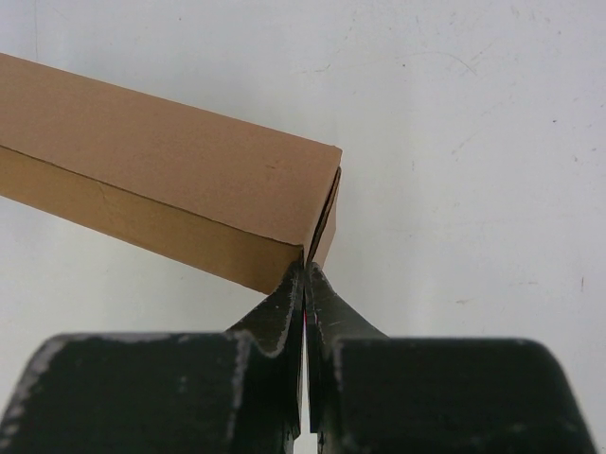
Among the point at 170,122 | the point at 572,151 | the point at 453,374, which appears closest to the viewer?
the point at 453,374

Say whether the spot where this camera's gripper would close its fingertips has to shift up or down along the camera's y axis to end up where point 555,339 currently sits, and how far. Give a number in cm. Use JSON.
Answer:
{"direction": "down", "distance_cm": 7.6}

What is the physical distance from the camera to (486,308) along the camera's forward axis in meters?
0.318

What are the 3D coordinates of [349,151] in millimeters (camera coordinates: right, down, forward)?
(40, -73, 346)

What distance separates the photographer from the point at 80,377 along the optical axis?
3.1 centimetres

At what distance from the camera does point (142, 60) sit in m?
0.376

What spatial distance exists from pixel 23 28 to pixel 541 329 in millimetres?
590

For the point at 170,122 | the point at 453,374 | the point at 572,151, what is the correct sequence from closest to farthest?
the point at 453,374 < the point at 170,122 < the point at 572,151

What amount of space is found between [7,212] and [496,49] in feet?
1.649

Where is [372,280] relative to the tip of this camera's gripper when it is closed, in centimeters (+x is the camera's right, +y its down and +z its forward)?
(5.9, 2.8, 17.9)

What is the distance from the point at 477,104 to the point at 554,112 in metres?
0.069

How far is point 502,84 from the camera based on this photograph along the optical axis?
1.129 feet

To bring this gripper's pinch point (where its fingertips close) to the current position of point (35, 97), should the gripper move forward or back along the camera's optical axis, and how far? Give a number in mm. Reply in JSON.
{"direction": "forward", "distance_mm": 25}

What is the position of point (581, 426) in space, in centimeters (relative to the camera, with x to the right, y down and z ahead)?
(2.2, 1.6, 2.9)

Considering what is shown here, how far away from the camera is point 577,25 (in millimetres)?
347

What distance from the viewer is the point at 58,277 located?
1.148 feet

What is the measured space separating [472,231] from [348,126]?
5.81 inches

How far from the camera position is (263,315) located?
0.299ft

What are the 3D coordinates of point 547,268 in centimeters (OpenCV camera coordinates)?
(20.9, 3.4, 31.8)

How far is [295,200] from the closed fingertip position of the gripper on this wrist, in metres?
0.029

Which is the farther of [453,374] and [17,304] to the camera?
[17,304]

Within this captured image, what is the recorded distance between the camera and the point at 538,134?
33.5 cm

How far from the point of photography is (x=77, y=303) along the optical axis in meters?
0.345

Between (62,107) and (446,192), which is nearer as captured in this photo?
(62,107)

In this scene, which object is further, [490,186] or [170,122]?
[490,186]

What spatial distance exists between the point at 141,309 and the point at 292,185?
0.835 ft

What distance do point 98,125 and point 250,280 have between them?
0.324ft
